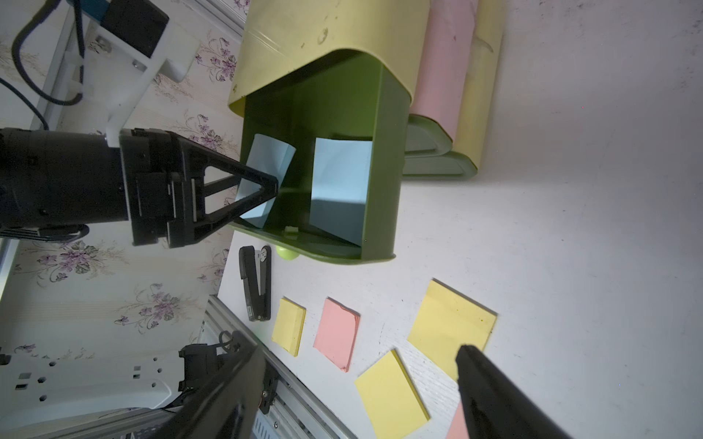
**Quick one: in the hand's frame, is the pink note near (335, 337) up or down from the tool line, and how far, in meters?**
You'd move 0.235 m down.

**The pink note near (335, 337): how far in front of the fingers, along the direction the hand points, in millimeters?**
Still 201 mm.

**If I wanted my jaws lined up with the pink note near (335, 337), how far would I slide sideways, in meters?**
Estimate: 0.029 m to the left.

